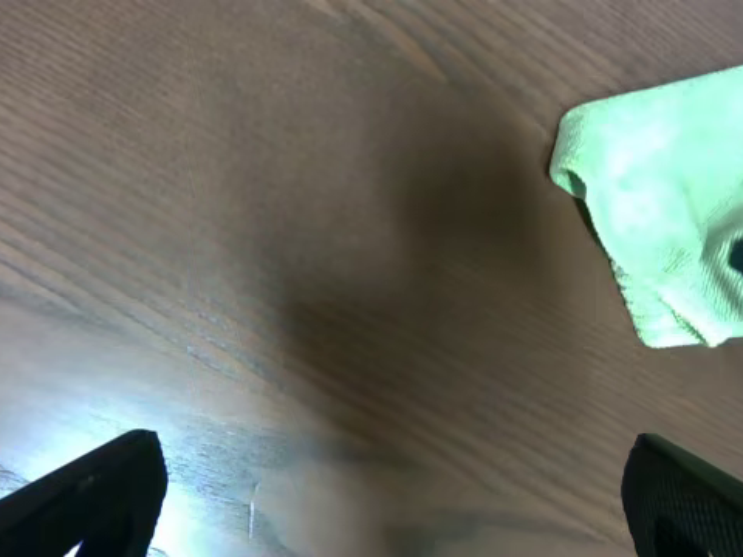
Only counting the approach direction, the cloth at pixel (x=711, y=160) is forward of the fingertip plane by 21.7cm.
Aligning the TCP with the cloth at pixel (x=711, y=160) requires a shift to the right.
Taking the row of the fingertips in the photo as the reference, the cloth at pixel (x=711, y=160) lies above it.
